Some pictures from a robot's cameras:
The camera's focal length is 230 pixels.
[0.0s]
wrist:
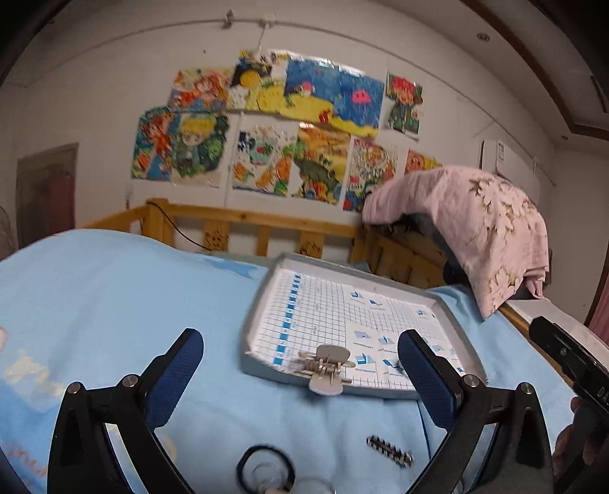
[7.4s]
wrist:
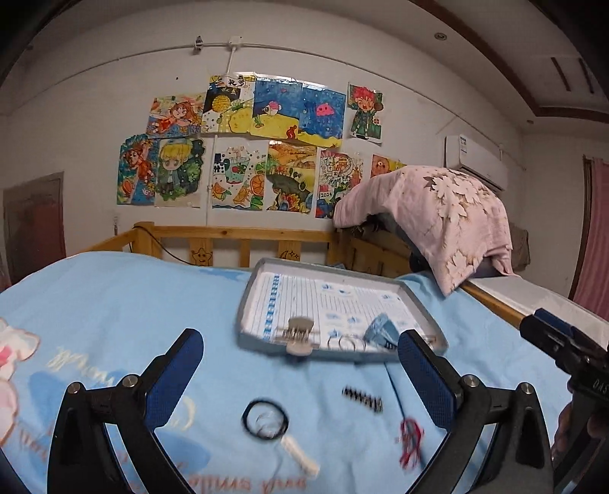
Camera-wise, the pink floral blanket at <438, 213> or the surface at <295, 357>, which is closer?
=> the surface at <295, 357>
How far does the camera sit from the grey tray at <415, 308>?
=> 47.0 centimetres
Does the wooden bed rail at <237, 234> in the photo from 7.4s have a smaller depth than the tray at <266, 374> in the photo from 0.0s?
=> no
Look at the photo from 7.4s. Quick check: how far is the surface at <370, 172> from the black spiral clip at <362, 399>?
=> 125.7 centimetres
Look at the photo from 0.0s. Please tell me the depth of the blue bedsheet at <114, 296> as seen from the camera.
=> 20.7 centimetres
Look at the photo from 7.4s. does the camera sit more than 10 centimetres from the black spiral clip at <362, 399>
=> yes
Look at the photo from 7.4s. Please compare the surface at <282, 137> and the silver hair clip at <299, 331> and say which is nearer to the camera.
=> the silver hair clip at <299, 331>
